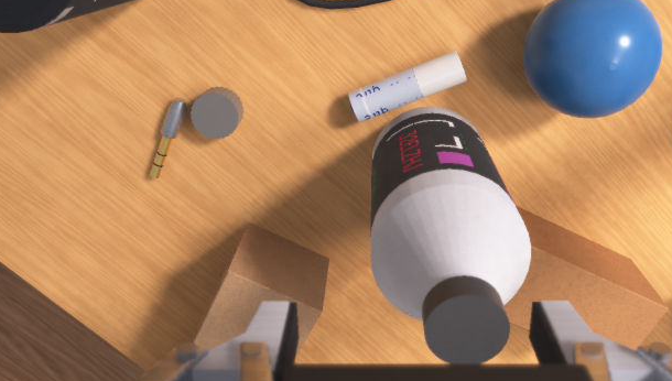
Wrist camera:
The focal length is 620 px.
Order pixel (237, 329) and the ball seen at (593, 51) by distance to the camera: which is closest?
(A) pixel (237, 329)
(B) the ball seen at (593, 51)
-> B
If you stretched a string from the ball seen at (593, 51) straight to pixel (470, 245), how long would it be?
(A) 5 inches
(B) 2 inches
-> A
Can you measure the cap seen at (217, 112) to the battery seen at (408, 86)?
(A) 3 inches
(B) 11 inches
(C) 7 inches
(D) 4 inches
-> D
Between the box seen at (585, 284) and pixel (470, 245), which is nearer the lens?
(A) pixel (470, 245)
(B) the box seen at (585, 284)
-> A
